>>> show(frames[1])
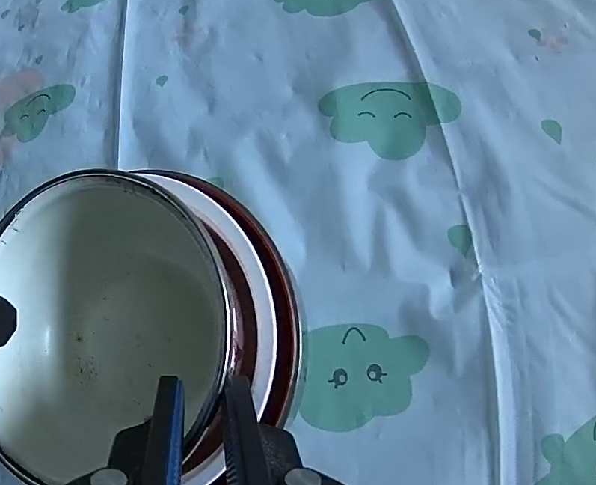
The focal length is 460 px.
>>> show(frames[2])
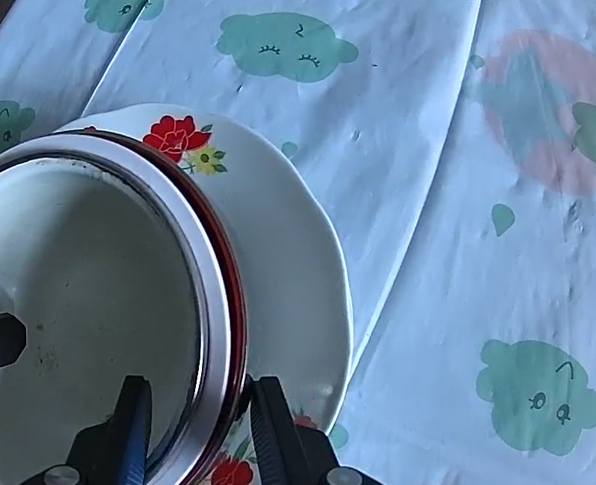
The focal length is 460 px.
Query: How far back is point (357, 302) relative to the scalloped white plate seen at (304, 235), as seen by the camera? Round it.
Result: about 3 centimetres
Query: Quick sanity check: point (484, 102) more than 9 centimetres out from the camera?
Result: yes
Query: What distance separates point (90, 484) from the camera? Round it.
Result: about 7 centimetres
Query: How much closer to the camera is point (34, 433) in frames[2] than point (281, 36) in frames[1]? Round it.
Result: 11 centimetres
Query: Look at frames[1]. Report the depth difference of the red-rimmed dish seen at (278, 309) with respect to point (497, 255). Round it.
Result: about -6 centimetres
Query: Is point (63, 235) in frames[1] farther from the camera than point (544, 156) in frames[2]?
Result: no
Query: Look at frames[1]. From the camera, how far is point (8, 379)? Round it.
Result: about 14 centimetres
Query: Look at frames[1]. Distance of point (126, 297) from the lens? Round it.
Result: about 16 centimetres
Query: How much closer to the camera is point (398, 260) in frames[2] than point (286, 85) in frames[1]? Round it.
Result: 4 centimetres
